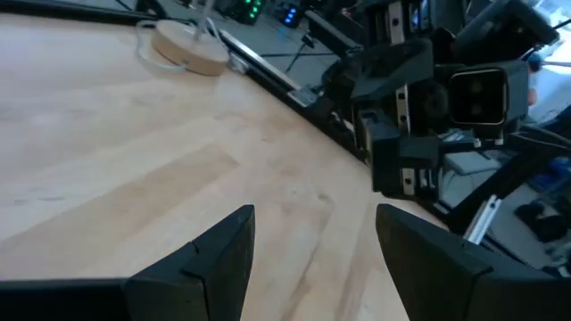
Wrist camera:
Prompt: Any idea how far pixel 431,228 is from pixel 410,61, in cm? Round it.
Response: ~17 cm

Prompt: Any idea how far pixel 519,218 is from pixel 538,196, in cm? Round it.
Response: ~53 cm

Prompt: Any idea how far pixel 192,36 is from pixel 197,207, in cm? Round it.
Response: ~40 cm

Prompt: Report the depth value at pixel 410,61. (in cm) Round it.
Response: I'd say 22 cm.

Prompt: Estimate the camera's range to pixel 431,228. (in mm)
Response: 82 mm or so.

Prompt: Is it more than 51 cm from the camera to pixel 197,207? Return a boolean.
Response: false

